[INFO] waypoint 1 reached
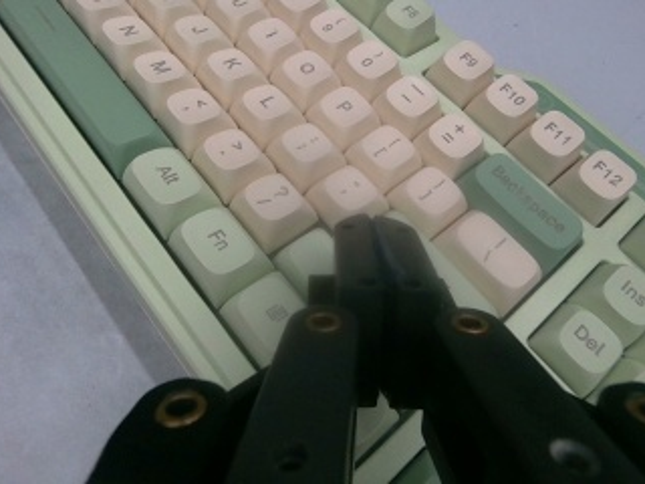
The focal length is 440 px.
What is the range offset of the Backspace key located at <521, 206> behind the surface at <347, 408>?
7cm.
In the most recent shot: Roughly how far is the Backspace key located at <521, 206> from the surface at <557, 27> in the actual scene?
17cm.
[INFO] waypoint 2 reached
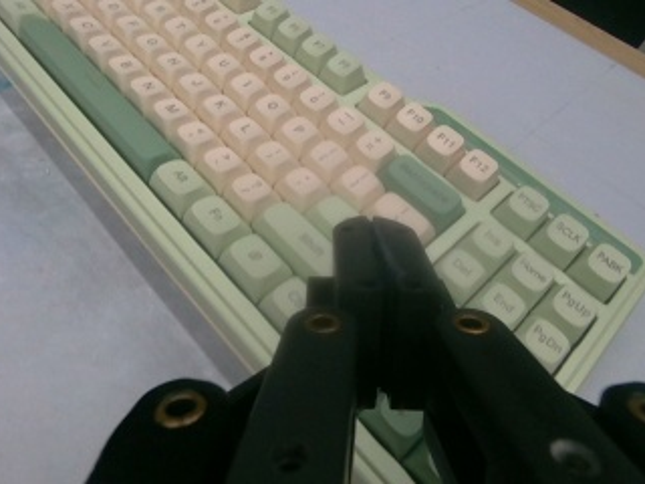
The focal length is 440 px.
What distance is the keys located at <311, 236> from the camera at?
16cm.
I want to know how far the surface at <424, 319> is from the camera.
8cm.
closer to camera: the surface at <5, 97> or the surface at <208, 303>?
The surface at <208, 303>.
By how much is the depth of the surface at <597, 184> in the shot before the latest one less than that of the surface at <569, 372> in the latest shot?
3cm.
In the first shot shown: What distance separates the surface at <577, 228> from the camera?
12cm.
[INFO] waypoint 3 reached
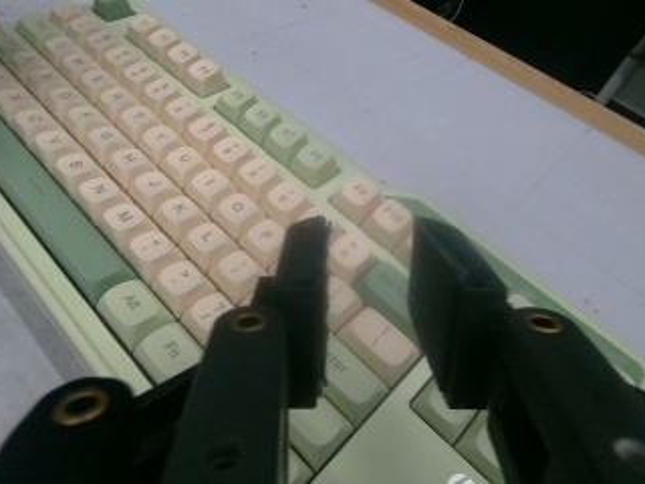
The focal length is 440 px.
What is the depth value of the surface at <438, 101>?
33cm.
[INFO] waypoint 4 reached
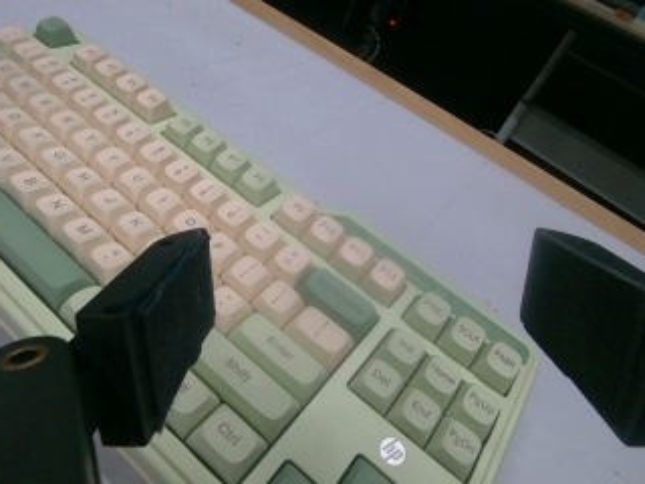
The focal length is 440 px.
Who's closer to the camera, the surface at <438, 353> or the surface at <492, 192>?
The surface at <438, 353>.
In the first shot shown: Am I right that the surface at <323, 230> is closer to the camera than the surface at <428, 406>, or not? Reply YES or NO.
NO.
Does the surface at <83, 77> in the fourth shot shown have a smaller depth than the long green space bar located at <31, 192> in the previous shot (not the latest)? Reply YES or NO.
NO.
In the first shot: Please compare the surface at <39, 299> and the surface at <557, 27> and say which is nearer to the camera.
The surface at <39, 299>.
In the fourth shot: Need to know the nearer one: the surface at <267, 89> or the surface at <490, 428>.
The surface at <490, 428>.
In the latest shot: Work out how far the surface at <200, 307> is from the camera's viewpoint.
9cm.
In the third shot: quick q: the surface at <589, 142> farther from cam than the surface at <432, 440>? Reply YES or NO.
YES.
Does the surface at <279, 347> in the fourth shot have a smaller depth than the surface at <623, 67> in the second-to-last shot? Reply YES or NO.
YES.
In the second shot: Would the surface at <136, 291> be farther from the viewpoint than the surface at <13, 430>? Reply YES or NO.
YES.
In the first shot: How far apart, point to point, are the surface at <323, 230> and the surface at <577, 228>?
7cm.
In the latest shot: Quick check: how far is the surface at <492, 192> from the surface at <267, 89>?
22cm.
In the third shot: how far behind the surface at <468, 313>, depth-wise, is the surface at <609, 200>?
21cm.
